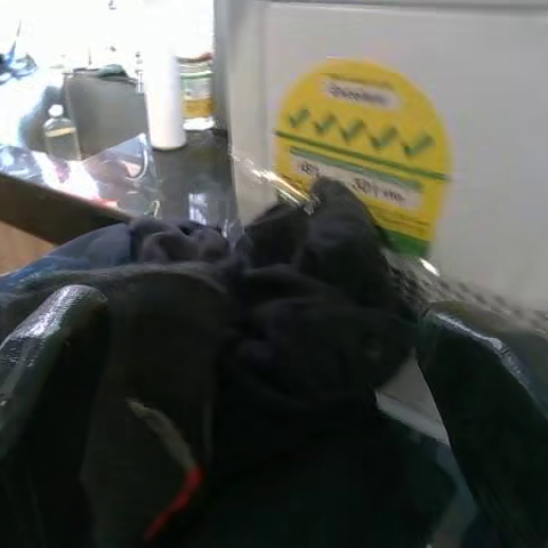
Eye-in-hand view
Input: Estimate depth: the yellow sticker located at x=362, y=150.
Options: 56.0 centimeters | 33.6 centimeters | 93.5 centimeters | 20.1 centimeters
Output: 20.1 centimeters
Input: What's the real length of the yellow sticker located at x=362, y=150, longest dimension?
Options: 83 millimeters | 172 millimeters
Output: 83 millimeters
